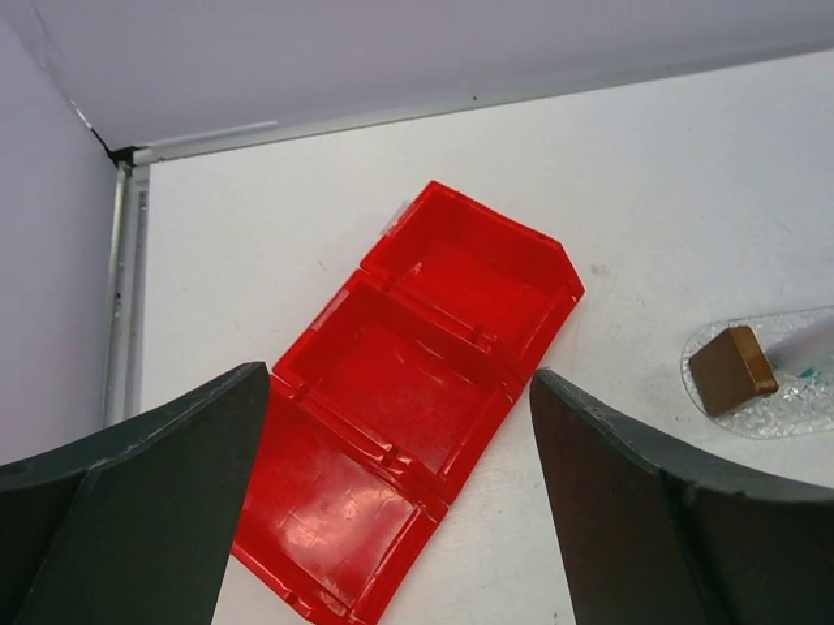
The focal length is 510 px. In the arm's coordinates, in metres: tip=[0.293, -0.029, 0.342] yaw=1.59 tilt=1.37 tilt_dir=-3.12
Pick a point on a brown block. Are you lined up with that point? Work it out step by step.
Brown block: pixel (731, 370)
Going straight down, the gripper lands at: (420, 507)
Error right in the picture ≈ 0.257 m
Error up in the picture ≈ 0.105 m
Picture right, in the arm's axes = (cos(yaw), sin(yaw)) = (cos(1.59), sin(1.59)) = (-0.019, 1.000)
Picture up, in the arm's axes = (-sin(yaw), cos(yaw)) = (-1.000, -0.019)
Move = error right × picture right + error up × picture up = 0.257 × (-0.019, 1.000) + 0.105 × (-1.000, -0.019) = (-0.110, 0.255) m
New position = tip + move = (0.293, -0.029) + (-0.110, 0.255) = (0.183, 0.226) m
Length of the move = √((-0.110)² + 0.255²) = 0.278 m
Lined up (within 0.02 m)? 0.278 ≥ 0.02, so no
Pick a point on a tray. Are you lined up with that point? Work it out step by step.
Tray: pixel (398, 384)
Going straight down, the gripper lands at: (420, 507)
Error right in the picture ≈ -0.023 m
Error up in the picture ≈ 0.115 m
Picture right, in the arm's axes = (cos(yaw), sin(yaw)) = (cos(1.59), sin(1.59)) = (-0.019, 1.000)
Picture up, in the arm's axes = (-sin(yaw), cos(yaw)) = (-1.000, -0.019)
Move = error right × picture right + error up × picture up = -0.023 × (-0.019, 1.000) + 0.115 × (-1.000, -0.019) = (-0.115, -0.025) m
New position = tip + move = (0.293, -0.029) + (-0.115, -0.025) = (0.178, -0.054) m
Length of the move = √((-0.115)² + (-0.025)²) = 0.118 m
Lined up (within 0.02 m)? 0.118 ≥ 0.02, so no
